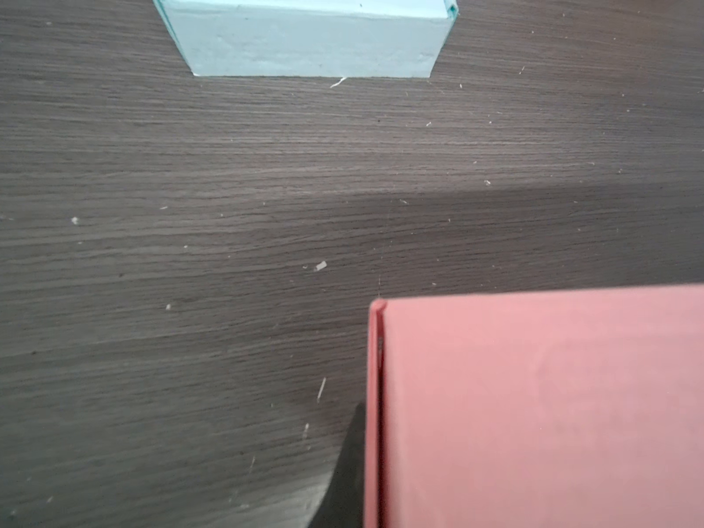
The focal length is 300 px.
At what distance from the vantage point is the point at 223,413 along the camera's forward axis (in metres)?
0.143

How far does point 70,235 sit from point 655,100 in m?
0.419

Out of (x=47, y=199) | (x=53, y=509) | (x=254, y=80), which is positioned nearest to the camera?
(x=53, y=509)

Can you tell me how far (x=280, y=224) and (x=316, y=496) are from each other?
124mm

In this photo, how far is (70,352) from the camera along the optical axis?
5.57 inches

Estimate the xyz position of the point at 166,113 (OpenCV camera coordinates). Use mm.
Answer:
(-100, -77, 168)

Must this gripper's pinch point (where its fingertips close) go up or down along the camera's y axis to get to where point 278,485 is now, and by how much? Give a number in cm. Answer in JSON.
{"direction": "down", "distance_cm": 4.6}

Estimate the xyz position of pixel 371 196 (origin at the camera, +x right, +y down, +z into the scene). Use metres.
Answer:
(0.012, -0.038, 0.174)

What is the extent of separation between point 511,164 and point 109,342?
24.2 cm

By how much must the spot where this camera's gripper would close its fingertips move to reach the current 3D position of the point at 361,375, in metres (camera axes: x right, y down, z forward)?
(-0.003, 0.006, 0.058)

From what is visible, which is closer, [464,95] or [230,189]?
[230,189]

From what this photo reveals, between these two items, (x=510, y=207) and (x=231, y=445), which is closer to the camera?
(x=231, y=445)

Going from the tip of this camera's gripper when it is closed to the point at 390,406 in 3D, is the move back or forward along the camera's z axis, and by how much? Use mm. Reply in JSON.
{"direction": "back", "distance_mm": 44}

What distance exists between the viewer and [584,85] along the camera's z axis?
217 mm

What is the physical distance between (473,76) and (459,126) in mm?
44

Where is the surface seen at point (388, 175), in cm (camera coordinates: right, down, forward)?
(2.3, -5.1, 17.8)

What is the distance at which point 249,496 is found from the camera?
0.453 feet

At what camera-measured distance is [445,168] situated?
18.4 cm

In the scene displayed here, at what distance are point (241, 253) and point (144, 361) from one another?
60 millimetres

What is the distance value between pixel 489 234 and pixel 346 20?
0.140m

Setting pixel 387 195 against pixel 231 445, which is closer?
pixel 231 445

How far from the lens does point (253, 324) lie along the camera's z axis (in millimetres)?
152

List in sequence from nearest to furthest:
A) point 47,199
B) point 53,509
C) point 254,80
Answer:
point 53,509 → point 47,199 → point 254,80

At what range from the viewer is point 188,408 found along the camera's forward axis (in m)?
0.142

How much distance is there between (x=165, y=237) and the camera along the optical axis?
15.5 centimetres

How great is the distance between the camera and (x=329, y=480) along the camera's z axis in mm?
143

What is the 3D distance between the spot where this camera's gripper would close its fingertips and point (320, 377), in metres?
0.060
